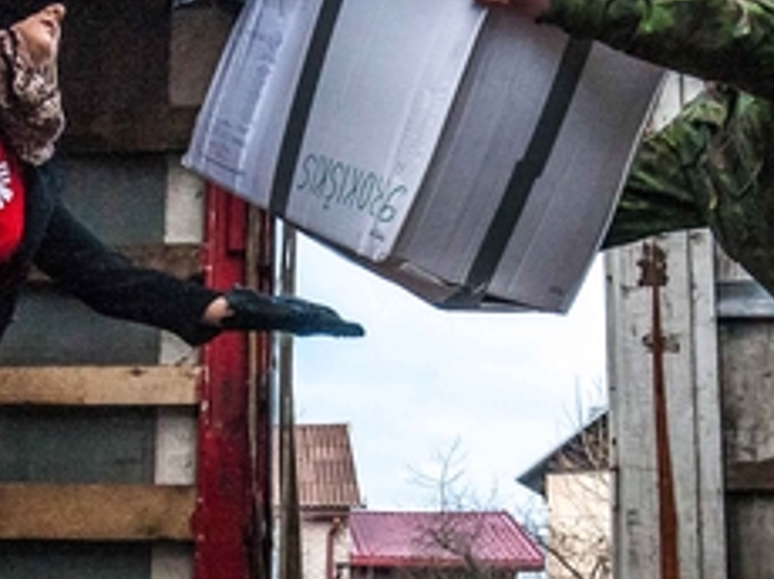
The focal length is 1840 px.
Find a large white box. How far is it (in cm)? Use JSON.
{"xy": [422, 126], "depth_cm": 279.0}
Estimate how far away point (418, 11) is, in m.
2.809
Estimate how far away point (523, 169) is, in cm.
295.0
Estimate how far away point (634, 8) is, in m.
2.784
